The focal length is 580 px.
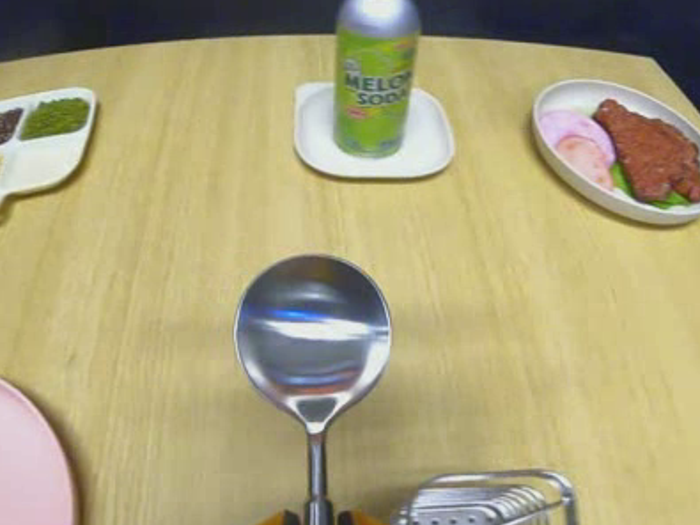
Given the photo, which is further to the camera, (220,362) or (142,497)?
(220,362)

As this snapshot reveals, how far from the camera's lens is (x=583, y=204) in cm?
46.4

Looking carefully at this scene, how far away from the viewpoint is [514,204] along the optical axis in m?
0.462

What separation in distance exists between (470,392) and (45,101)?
1.735 ft

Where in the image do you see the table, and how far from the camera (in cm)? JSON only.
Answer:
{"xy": [642, 366], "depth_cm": 36.4}

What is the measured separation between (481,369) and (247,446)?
158 millimetres

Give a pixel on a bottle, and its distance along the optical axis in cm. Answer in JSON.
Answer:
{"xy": [374, 52], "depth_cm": 39.2}

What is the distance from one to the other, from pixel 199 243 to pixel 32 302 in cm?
14.0

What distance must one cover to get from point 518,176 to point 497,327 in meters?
0.175

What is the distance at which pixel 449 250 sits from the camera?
16.87 inches

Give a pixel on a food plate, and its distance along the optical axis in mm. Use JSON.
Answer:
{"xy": [628, 149], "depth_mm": 484}

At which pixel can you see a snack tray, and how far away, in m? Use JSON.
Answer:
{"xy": [18, 146], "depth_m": 0.488}

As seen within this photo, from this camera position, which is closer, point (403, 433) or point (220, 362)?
point (403, 433)

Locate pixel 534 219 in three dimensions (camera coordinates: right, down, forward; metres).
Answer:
(0.149, -0.041, 0.453)

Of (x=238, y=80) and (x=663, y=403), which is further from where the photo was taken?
(x=238, y=80)

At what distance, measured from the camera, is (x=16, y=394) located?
30.9 centimetres

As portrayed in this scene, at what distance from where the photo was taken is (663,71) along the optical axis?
64.1cm

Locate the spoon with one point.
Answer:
(314,341)

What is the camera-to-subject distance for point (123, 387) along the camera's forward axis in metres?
0.350

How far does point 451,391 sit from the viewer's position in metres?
0.354

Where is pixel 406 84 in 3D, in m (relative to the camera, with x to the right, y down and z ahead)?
(0.045, -0.159, 0.431)

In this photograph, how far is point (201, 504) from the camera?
303mm
